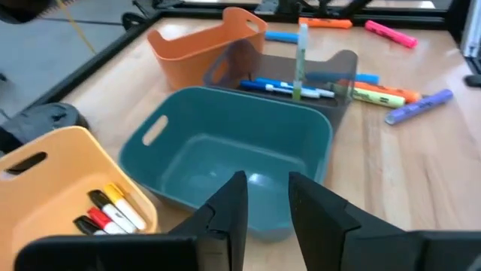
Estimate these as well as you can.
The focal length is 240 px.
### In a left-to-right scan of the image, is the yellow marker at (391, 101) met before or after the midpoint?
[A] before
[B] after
[B]

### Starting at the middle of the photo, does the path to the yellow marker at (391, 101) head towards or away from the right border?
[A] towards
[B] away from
[A]

